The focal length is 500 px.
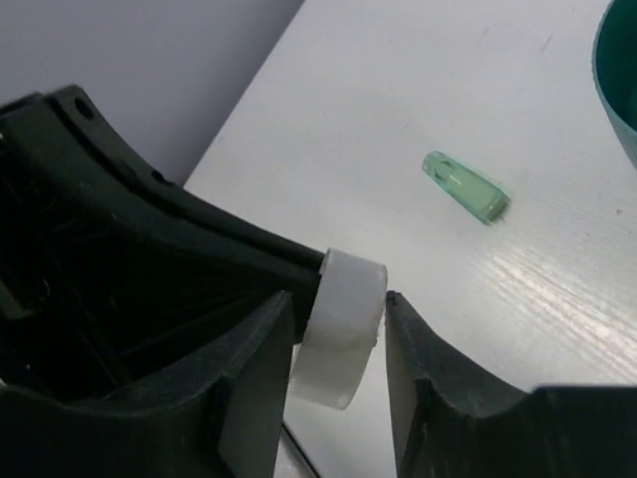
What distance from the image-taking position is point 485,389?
75 mm

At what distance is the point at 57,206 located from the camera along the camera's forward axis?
5.48 inches

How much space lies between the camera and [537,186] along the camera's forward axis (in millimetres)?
343

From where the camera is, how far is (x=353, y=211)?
1.497 feet

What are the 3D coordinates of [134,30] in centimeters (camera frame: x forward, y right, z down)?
(62.3, -22.6, -25.6)

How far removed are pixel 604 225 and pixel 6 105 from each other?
315 mm

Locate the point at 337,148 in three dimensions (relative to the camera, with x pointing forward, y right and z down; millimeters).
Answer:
(503, 20, -92)

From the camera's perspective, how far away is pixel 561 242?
12.51 inches

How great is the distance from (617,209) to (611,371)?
0.102m

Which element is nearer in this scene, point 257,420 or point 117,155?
point 257,420

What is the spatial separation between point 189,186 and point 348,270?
0.558m

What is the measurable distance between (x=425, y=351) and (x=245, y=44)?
684 millimetres

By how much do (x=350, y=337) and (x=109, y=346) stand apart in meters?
0.074

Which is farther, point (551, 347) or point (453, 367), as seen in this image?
point (551, 347)

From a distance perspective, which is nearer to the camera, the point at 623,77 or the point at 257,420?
the point at 257,420

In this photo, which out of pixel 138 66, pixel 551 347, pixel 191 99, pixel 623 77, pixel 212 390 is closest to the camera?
pixel 212 390

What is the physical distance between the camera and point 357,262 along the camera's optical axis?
6.30 inches

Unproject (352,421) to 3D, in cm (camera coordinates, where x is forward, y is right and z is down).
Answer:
(37.8, 2.6, 14.0)

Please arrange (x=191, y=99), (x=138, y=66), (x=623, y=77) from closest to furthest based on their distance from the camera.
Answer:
(x=623, y=77) → (x=138, y=66) → (x=191, y=99)

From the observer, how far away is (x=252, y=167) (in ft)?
1.953

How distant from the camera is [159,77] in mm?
664

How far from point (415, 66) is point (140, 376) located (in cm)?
40.2

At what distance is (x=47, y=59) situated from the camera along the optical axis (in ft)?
1.939
